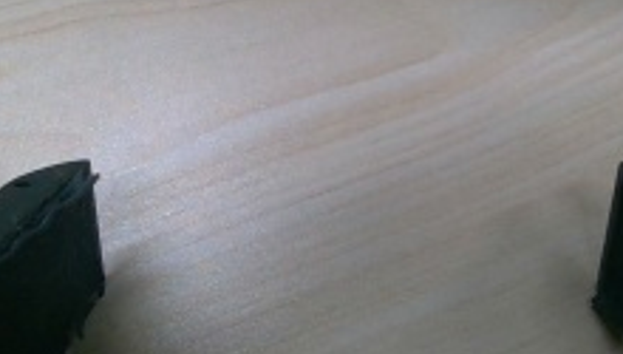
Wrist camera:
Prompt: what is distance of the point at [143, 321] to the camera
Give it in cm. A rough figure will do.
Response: 10

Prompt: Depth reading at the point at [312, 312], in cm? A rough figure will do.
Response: 10

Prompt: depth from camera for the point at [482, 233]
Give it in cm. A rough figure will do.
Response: 11

